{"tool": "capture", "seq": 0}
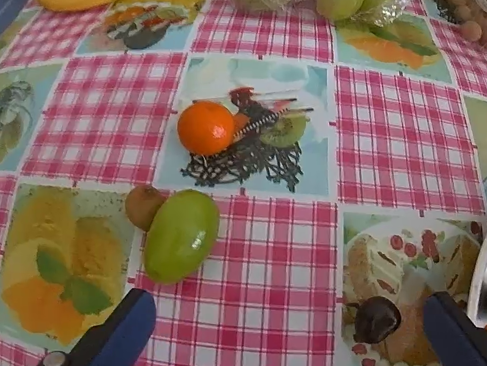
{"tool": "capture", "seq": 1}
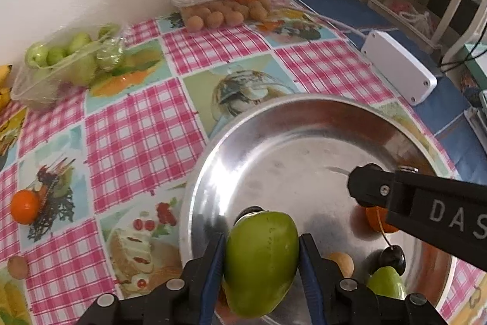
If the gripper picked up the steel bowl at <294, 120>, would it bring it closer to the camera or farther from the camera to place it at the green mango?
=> closer
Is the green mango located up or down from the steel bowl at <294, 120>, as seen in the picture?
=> down
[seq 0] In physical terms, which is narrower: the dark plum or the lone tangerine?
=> dark plum
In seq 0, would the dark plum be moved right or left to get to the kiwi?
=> left
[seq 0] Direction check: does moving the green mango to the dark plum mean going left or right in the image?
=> right
